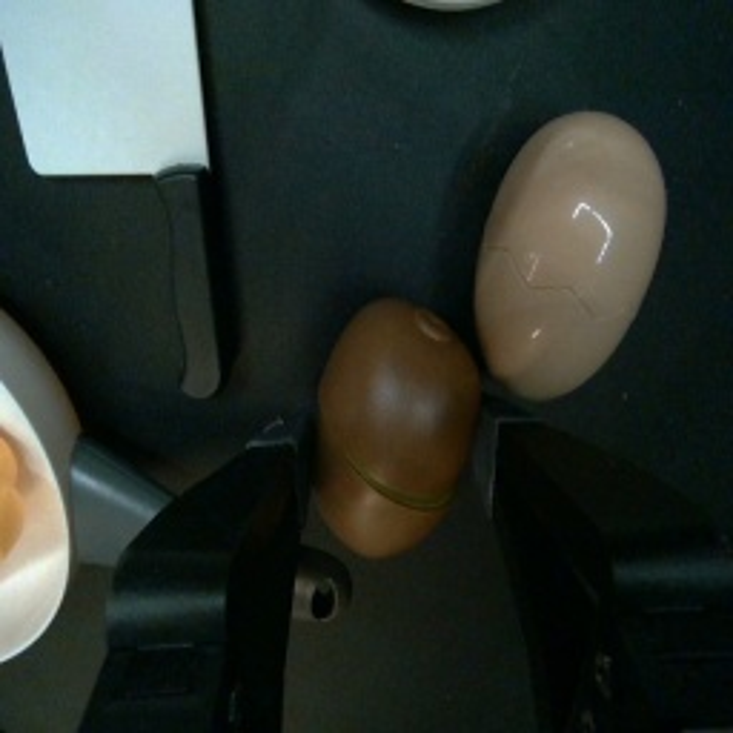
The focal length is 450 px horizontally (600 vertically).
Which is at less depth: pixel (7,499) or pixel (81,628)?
pixel (7,499)
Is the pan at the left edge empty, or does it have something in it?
It has something orange in it
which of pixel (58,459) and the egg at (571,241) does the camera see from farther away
pixel (58,459)
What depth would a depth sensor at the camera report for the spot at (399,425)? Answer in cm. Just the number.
11.1
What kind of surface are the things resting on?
They are resting on a dark, plain, flat surface.
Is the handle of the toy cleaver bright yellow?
No, the cleaver's handle is black or dark grey.
